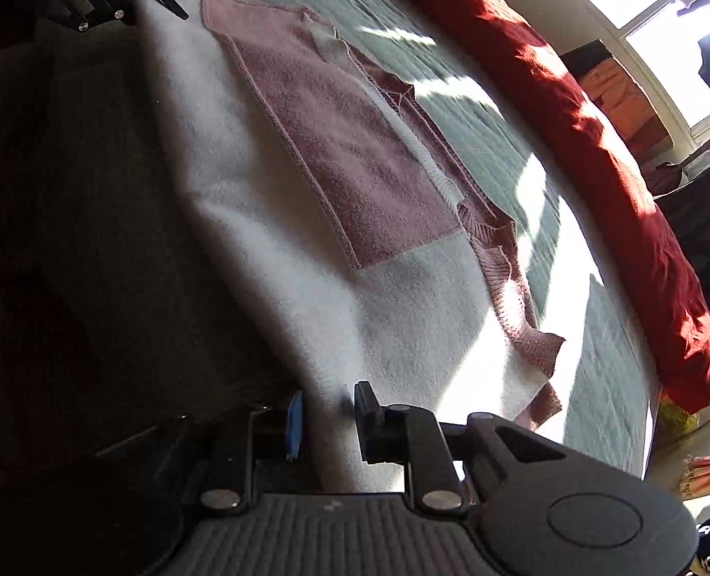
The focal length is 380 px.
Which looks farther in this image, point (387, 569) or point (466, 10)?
point (466, 10)

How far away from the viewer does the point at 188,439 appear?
73mm

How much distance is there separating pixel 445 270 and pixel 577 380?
25.7 cm

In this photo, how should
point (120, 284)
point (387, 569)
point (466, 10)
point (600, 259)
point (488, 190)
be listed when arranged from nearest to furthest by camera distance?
point (387, 569)
point (120, 284)
point (488, 190)
point (600, 259)
point (466, 10)

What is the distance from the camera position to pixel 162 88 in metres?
0.191

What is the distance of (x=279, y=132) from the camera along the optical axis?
209 mm

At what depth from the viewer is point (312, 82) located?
0.249m

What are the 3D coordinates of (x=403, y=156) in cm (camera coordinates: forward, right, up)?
(29.3, 4.1, 10.8)

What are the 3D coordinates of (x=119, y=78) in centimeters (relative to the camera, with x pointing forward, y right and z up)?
(20.1, -16.7, 15.5)

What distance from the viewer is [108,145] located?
0.184 m

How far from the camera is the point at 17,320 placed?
126 millimetres

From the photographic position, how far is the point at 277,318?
148 mm

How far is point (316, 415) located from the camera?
140 mm

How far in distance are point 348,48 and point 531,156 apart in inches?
15.88

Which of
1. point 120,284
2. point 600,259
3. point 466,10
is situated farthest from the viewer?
point 466,10

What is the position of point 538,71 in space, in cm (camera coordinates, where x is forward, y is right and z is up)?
(66.3, 41.5, 48.5)

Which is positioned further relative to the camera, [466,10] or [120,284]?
[466,10]

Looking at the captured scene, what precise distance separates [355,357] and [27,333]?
0.162 meters

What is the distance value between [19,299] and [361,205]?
0.665 ft

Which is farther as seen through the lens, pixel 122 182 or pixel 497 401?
pixel 497 401

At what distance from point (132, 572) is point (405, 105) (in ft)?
1.378

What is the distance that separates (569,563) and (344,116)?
0.911 feet

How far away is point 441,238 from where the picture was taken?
272mm
